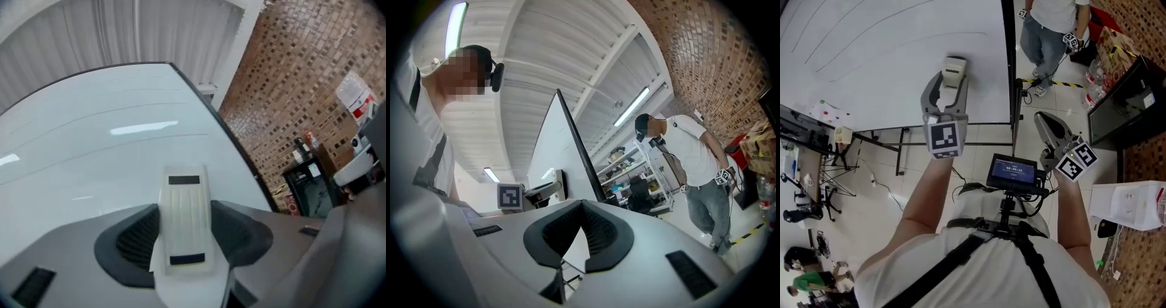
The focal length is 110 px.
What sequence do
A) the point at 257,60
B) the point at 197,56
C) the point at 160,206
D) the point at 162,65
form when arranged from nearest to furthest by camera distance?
the point at 160,206 < the point at 162,65 < the point at 257,60 < the point at 197,56

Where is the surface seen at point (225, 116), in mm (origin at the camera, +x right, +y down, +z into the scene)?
(750, -861, 2344)

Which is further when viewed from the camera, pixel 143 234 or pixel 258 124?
pixel 258 124

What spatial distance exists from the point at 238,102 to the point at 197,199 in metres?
2.169

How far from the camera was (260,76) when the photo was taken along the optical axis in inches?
48.22

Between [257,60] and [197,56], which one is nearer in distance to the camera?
[257,60]

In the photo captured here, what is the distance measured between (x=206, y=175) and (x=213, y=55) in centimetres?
250.9

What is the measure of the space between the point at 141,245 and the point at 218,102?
9.079 ft

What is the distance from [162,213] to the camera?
95mm

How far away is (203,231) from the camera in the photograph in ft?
0.303

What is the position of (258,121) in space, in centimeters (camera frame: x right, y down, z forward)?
(108.7, -51.5, 158.7)

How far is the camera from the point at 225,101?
7.090 feet

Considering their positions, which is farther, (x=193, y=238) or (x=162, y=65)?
(x=162, y=65)

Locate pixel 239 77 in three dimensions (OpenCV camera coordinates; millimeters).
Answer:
(834, -1332, 1558)

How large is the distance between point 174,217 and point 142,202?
0.065 m

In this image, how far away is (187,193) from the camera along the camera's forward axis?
0.335 feet

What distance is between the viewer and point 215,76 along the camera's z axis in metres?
2.114

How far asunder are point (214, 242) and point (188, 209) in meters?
0.041

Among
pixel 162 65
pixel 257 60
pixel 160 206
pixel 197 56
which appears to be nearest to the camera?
pixel 160 206

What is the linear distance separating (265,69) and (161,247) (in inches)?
76.58

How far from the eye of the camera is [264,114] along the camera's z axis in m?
1.444

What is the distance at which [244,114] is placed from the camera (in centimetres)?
181.2

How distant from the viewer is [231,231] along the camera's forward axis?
69mm
